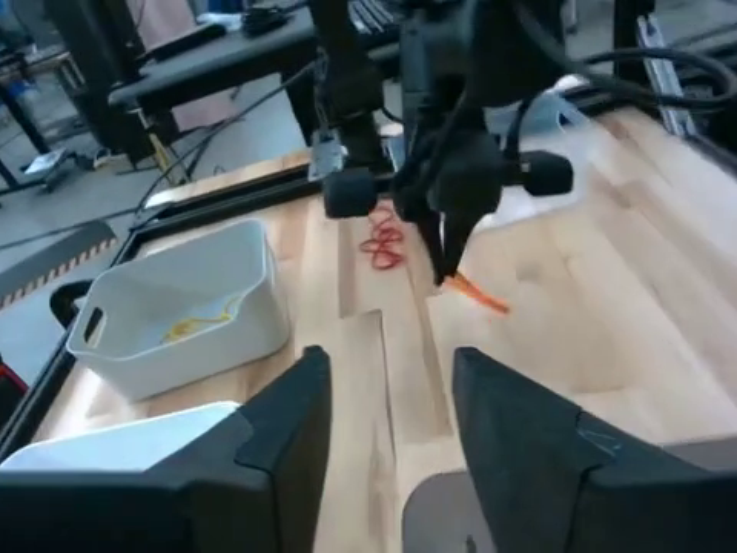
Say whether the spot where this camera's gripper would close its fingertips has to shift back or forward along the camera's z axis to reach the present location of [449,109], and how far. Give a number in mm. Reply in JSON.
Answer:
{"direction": "forward", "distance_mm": 222}

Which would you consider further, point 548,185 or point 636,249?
point 636,249

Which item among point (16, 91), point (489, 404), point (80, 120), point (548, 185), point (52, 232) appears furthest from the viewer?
point (80, 120)

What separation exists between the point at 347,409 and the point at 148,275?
0.947ft

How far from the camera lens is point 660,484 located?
0.05 metres

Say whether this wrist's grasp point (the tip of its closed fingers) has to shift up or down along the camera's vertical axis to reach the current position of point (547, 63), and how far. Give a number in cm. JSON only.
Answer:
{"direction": "up", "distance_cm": 13.2}

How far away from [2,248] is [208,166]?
1.61 meters

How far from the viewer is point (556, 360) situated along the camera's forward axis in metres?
0.38

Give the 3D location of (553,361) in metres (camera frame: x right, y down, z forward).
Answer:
(0.140, 0.065, 0.383)

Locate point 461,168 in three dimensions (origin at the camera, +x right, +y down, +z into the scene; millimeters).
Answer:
(57, -67, 312)

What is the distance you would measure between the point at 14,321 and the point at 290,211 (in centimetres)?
250.0

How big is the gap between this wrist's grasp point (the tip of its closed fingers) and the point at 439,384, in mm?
297

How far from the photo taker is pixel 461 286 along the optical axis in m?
0.47

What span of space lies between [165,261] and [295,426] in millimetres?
518

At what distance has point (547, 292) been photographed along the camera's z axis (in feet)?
1.45

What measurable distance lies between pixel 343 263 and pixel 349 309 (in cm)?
7.9

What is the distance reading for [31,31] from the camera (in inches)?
152.54

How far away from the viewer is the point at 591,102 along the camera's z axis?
677mm

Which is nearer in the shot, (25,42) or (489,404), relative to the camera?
(489,404)

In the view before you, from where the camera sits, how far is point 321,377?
0.09 m

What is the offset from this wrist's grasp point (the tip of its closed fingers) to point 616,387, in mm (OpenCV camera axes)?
(167, 58, 242)

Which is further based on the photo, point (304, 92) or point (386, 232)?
point (304, 92)

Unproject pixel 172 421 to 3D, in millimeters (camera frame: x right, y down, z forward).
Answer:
(-133, 99, 331)

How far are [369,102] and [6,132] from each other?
5432mm

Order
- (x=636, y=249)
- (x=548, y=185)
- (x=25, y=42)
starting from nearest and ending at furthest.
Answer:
1. (x=548, y=185)
2. (x=636, y=249)
3. (x=25, y=42)

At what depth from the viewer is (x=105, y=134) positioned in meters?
3.51

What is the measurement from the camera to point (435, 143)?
32.9 centimetres
